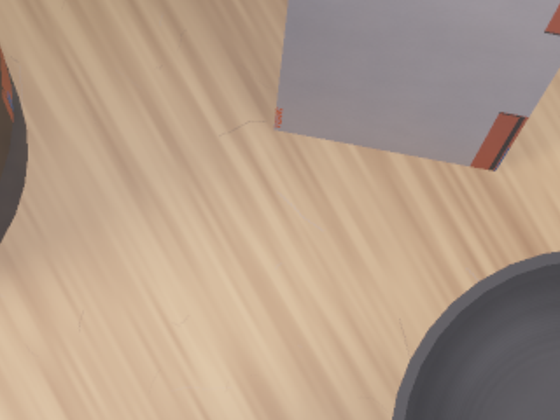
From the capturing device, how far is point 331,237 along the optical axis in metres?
0.523

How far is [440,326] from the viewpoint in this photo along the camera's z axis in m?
0.497

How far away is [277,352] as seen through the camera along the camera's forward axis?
51.7 cm

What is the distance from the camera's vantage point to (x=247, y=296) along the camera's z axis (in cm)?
51.9

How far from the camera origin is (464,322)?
1.648 feet

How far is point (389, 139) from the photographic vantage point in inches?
20.24
